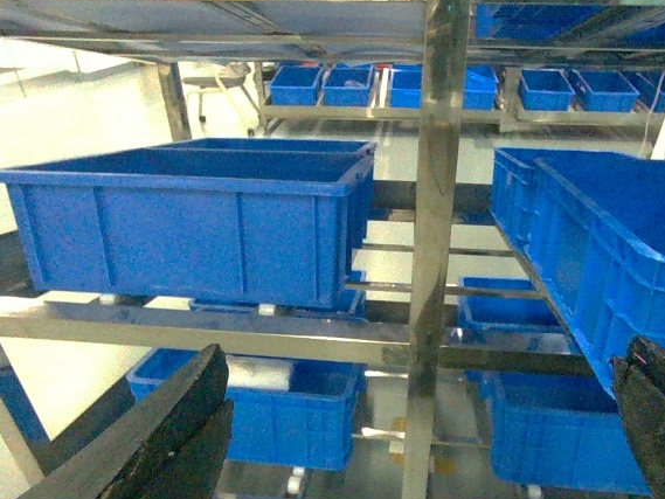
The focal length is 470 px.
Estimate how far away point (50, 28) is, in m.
0.65
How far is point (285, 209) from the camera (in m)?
0.59
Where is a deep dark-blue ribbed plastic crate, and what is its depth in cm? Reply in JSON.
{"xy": [222, 226], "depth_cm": 60.4}
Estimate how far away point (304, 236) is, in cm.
60.0
